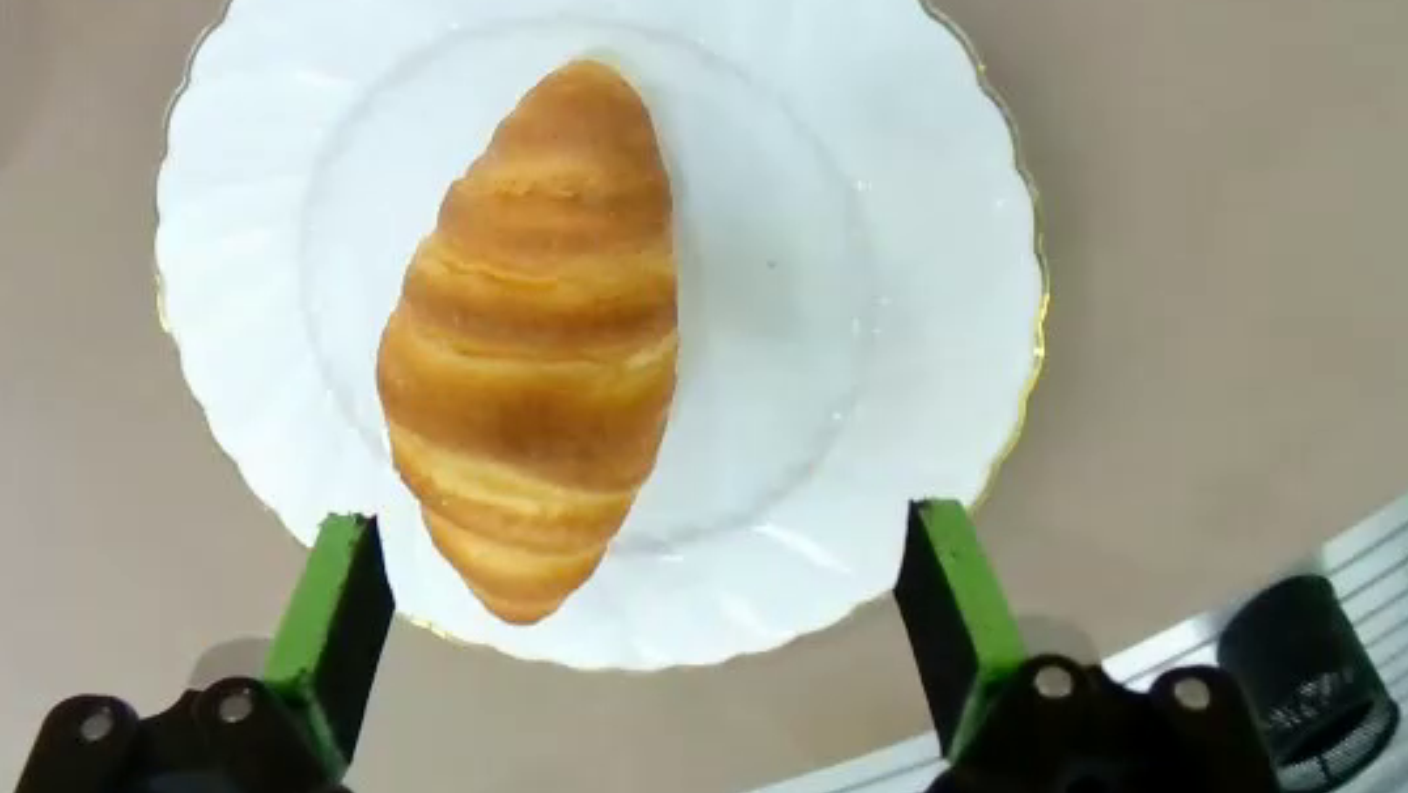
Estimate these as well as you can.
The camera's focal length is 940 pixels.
(1) Quick check: width of the bread?
Solution: 64 mm
(2) What is the depth value of the bread?
Solution: 192 mm
(3) What's the distance to the plate from the camera position?
Solution: 211 mm
